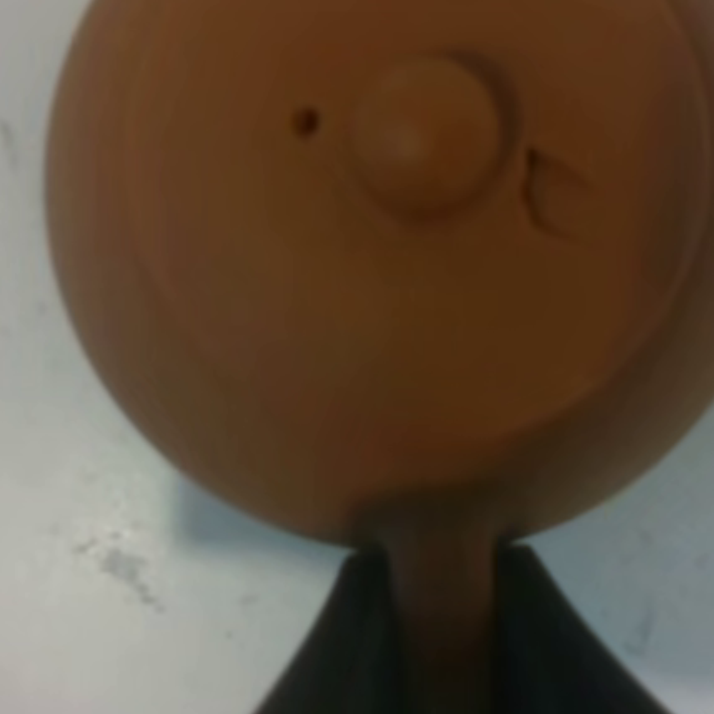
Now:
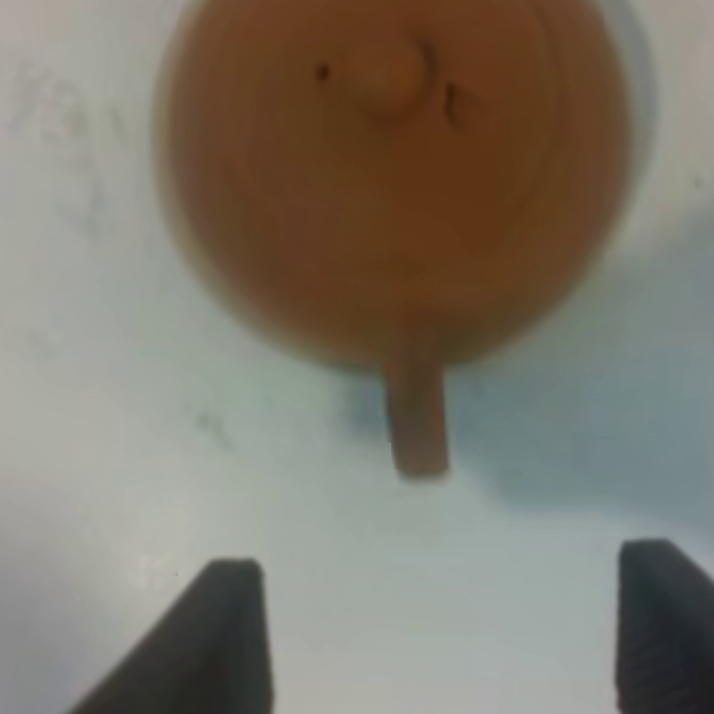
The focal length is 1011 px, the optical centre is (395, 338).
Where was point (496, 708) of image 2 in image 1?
out of view
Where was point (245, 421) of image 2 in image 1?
[178, 562]
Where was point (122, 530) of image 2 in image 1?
[4, 703]
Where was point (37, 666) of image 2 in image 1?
out of view
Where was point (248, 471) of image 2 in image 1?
[180, 630]
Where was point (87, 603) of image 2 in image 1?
out of view
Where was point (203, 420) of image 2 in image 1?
[120, 558]
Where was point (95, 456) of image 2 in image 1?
out of view
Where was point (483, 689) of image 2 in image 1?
out of view
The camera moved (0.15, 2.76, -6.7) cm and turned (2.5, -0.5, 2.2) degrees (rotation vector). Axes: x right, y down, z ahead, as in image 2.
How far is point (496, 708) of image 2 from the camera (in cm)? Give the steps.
Match in image 1: out of view, so can't triangulate
Depth by eye ≈ 24.1 cm
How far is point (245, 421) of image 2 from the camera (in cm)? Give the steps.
Match in image 1: (178, 562)
Lens distortion: small
Without the rotation = (178, 562) rotated by (-2.5, 0.5, -2.2) degrees = (195, 616)
Shift in y = 616 - 421 = 195 px
Pixels from centre = 616 - 338 = 278 px
Depth = (focal length · move down - pixels from centre · move ahead) / shift = (1011 · 2.76 - 278 · (-6.7)) / 195 = (2790.36 - (-1862.6)) / 195 = 4652.96 / 195 = 23.9 cm
